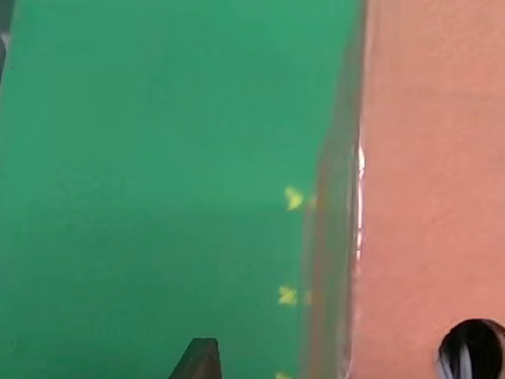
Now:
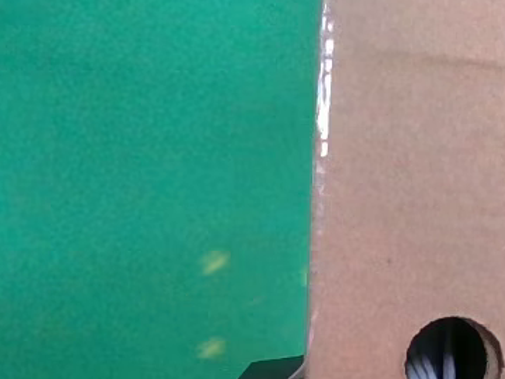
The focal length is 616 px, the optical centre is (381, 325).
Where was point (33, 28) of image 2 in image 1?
out of view
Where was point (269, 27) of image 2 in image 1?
out of view
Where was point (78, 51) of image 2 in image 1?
out of view
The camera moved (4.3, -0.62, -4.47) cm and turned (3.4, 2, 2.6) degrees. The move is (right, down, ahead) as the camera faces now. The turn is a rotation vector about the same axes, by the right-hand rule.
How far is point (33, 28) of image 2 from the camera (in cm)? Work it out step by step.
Same point in image 1: out of view, so can't triangulate
Depth ≈ 41.7 cm
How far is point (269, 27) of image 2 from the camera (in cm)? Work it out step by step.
Same point in image 1: out of view, so can't triangulate
Depth ≈ 43.7 cm
